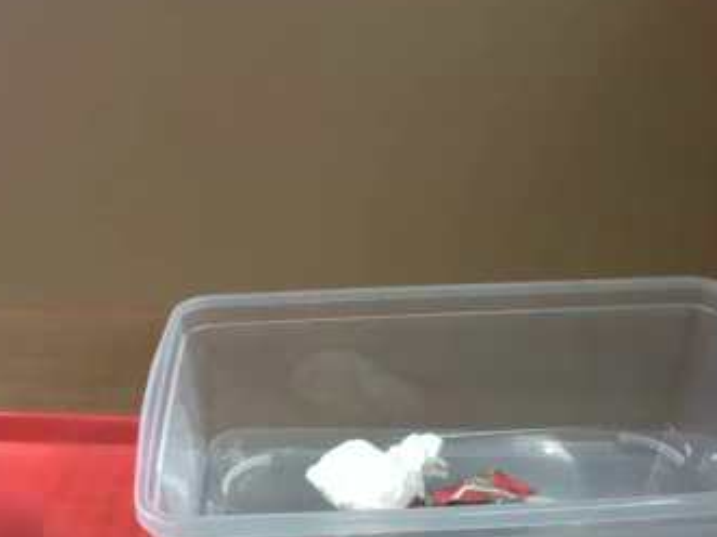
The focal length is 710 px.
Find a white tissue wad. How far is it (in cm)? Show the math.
Pixel: (371, 479)
Edge pixels: (311, 481), (445, 467)
Apparent size = sqrt((445 - 311)^2 + (481 - 467)^2) = 135 px
Real size: about 7.3 cm
Distance = focal length * real size / apparent size = 710 * 7.3 / 135 = 38.4 cm
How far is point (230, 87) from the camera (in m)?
0.548
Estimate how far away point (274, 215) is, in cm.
59.1
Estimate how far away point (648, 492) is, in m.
0.388
